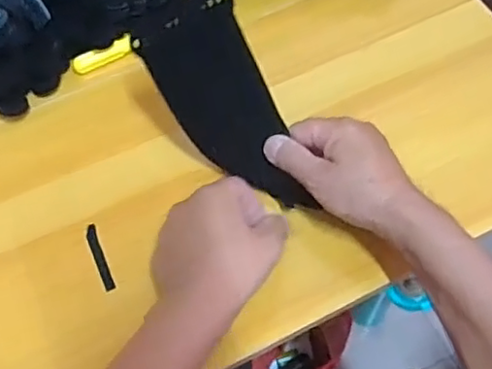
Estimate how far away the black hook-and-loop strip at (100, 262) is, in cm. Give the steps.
Endpoints: (88, 225), (111, 291)
Real span ~ 5.8 cm
Apparent span = sqrt((111 - 88)**2 + (291 - 225)**2) = 70 px
Focal length ~ 620 px
Distance from the camera = focal length * real span / apparent span = 620 * 5.8 / 70 = 51.4 cm
